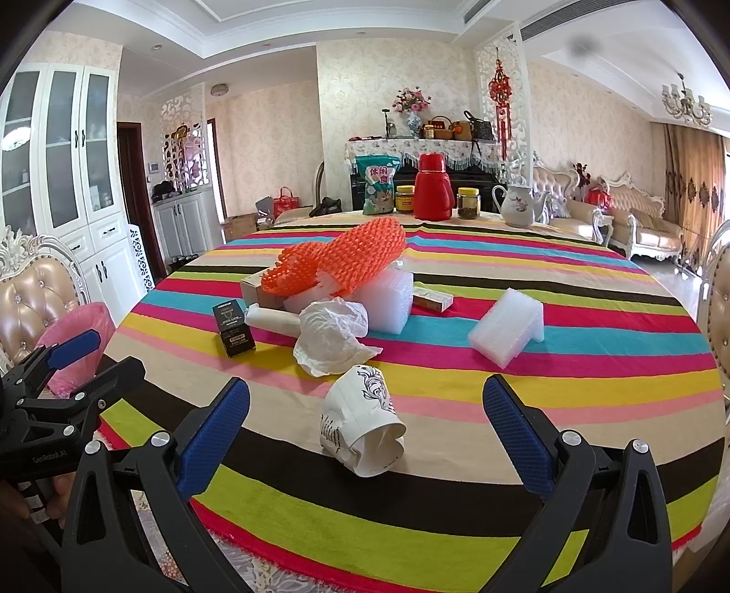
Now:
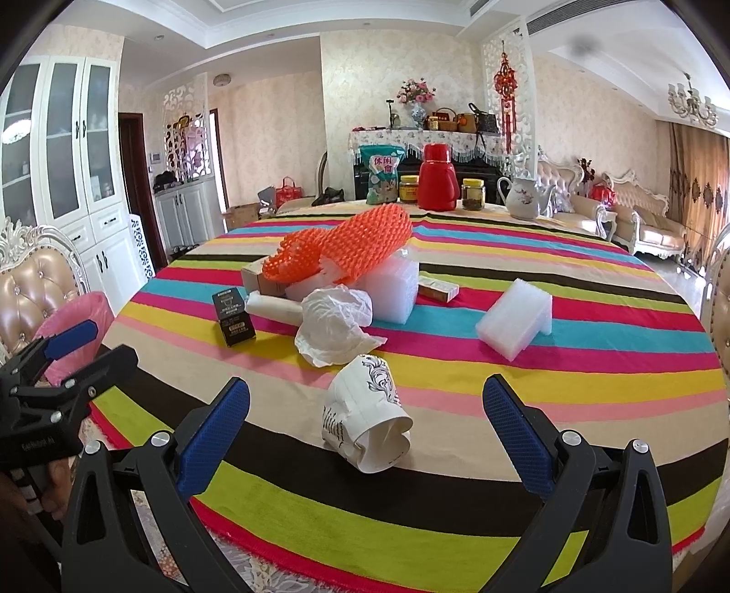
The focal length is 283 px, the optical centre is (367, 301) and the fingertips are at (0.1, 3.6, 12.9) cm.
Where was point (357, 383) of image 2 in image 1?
[352, 392]
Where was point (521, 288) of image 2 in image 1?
[512, 297]
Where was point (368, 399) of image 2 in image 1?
[362, 406]
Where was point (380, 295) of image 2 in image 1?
[375, 307]
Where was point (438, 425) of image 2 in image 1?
[431, 431]
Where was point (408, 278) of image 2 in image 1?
[402, 289]
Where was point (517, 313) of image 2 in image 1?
[509, 321]
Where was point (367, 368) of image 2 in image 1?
[362, 377]
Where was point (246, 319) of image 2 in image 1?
[246, 331]
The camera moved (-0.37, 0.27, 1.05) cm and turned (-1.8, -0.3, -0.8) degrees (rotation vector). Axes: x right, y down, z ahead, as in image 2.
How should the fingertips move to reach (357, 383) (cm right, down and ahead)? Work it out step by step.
Match in image 1: (352, 392)
Lens distortion: small
Without the rotation = (352, 392) rotated by (1.8, 0.3, 0.8) degrees = (352, 382)
Disparity in x = 352 - 357 = -5 px, too small to triangulate
Depth by eye: about 18.7 cm
Right of the camera: about -0.7 cm
Down from the camera: about 5.6 cm
From the fingertips = (right, down, depth) - fingertips = (-0.7, 5.6, 18.7) - (0.1, 3.6, 12.9) = (-0.8, 2.0, 5.8) cm
Is that point where the fingertips would close? no
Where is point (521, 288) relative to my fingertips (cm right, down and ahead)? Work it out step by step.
Match in image 1: (512, 297)
Lens distortion: too large to triangulate
Depth by eye: about 28.1 cm
Right of the camera: about 17.1 cm
Down from the camera: about -1.4 cm
From the fingertips = (right, down, depth) - fingertips = (17.1, -1.4, 28.1) - (0.1, 3.6, 12.9) = (17.0, -5.0, 15.2) cm
Is that point where the fingertips would close? no
